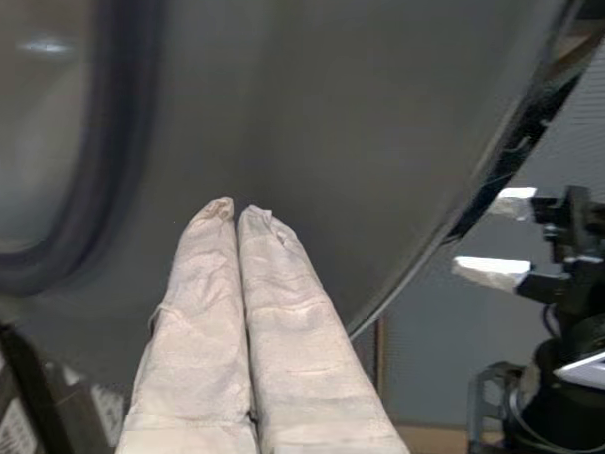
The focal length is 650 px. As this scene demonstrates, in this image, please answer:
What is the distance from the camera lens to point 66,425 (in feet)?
2.763

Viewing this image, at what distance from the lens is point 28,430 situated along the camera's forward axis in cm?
75.2

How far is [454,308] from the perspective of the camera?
167.3cm

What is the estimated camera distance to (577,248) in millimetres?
563

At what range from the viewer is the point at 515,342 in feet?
5.546
